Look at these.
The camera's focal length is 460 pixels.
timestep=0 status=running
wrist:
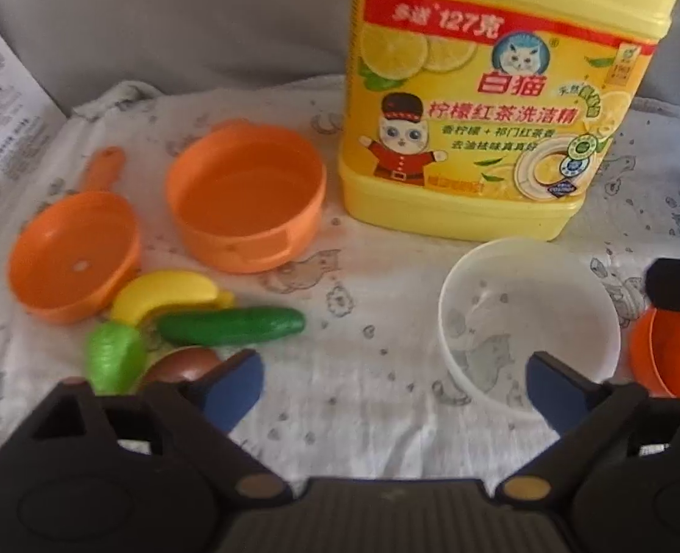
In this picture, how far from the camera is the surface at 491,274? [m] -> 0.247
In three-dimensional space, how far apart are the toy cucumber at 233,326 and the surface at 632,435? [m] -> 0.183
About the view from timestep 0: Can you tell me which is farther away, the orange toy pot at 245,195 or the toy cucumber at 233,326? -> orange toy pot
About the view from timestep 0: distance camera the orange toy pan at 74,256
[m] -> 0.250
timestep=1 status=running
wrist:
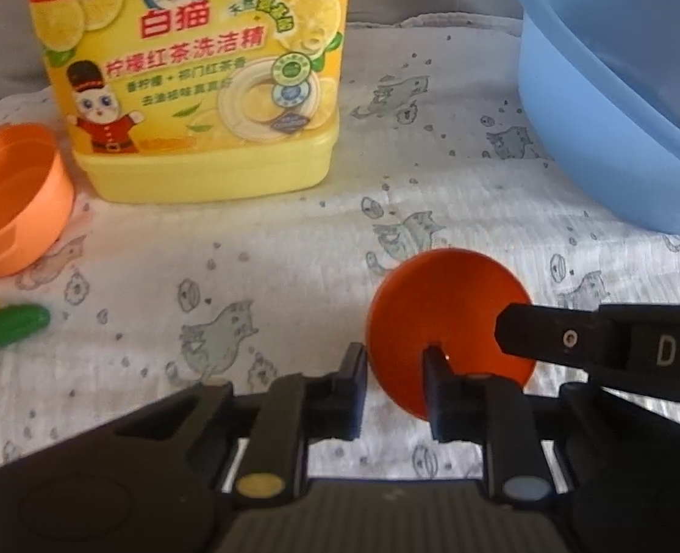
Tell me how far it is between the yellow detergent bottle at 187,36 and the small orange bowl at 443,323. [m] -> 0.148
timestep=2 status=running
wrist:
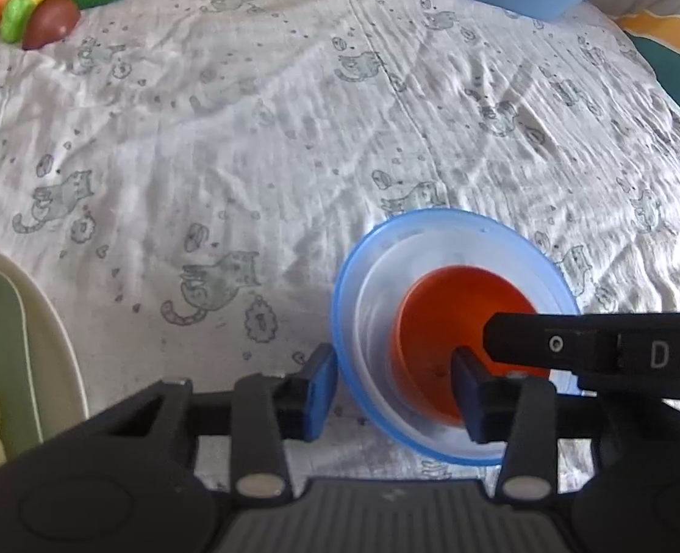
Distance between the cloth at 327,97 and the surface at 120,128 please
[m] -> 0.130
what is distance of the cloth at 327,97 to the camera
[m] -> 0.272
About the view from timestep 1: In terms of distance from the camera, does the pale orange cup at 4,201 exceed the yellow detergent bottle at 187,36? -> yes
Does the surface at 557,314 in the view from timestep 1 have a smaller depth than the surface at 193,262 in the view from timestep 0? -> yes
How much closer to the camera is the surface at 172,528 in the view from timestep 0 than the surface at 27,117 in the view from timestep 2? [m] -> 0.168
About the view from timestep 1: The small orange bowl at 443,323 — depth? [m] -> 0.156
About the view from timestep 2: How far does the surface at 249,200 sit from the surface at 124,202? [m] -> 0.064
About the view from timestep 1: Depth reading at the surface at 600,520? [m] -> 0.049
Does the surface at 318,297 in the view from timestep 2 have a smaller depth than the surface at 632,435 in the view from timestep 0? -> no
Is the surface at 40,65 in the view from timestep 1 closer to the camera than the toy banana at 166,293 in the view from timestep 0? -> no
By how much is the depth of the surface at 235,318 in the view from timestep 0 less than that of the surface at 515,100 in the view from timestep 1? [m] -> 0.077
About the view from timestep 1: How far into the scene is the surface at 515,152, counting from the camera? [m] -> 0.273
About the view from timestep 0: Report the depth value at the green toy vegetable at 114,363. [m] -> 0.192
